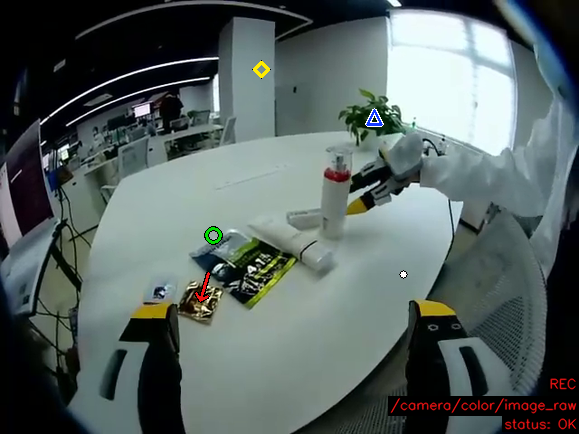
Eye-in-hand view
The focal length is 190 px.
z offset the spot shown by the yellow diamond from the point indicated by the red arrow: 206.1 centimetres
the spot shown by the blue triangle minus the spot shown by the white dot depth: 56.4 centimetres
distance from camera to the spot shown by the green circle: 37.1 centimetres
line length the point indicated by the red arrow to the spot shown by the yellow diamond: 321.4 centimetres
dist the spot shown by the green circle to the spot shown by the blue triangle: 94.2 centimetres
